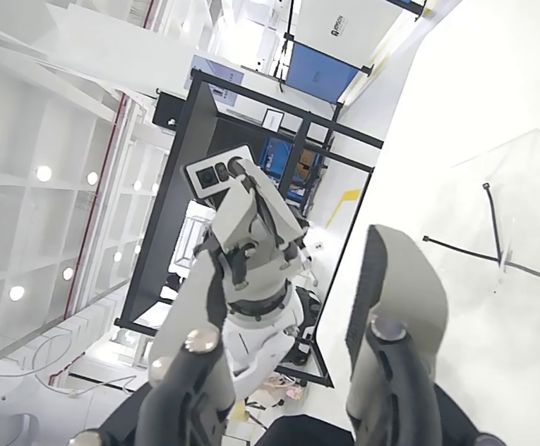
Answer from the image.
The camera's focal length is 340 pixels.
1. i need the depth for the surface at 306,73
~8.2 ft.
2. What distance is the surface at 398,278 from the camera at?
~0.3 ft.
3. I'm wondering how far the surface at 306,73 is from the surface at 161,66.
~3.3 ft.
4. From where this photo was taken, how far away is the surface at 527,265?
~0.7 ft.
